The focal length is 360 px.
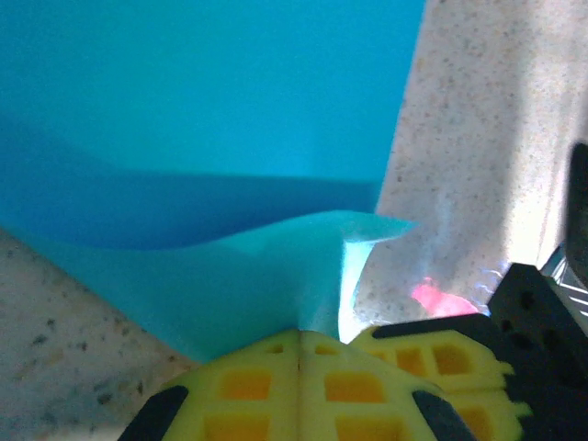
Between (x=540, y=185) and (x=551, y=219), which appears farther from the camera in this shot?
(x=551, y=219)

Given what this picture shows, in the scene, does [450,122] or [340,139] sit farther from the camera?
[450,122]

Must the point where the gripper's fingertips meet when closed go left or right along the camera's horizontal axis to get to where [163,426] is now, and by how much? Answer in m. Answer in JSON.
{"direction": "left", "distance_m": 0.021}

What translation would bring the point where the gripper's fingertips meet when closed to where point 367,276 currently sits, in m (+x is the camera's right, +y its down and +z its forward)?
(0.025, -0.014, 0.034)

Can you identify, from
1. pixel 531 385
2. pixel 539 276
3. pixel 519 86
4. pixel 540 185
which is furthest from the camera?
pixel 540 185

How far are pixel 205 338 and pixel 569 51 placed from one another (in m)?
0.303

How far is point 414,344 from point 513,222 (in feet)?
0.645

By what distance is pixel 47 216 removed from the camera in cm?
5.3

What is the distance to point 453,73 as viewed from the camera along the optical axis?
0.439 feet

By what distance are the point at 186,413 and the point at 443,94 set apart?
0.130m

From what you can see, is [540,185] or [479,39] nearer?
[479,39]

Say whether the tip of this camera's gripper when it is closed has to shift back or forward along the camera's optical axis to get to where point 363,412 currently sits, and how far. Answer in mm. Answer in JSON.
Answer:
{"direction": "back", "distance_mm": 35}

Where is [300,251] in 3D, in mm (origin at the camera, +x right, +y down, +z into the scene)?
(2, 8, 93)

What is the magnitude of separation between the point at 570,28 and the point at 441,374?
0.252 m

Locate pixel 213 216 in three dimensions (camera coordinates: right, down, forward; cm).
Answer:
(-1.7, -0.1, 7.4)

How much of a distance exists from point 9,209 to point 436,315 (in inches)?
7.58

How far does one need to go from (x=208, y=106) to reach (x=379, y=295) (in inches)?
3.98

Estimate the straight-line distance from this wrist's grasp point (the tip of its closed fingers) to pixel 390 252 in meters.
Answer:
0.059

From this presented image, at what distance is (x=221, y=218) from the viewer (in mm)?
75

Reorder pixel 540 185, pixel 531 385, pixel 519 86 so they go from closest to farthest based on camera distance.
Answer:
pixel 531 385 → pixel 519 86 → pixel 540 185

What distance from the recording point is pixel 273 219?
0.087 metres

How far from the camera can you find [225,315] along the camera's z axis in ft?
0.257

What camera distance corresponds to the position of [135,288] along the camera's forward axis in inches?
2.56

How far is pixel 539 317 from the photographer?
114 millimetres

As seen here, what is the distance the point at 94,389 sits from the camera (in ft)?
0.217

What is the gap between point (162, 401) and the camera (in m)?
0.060

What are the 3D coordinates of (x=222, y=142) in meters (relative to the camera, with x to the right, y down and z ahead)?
(-0.014, -0.015, 0.071)
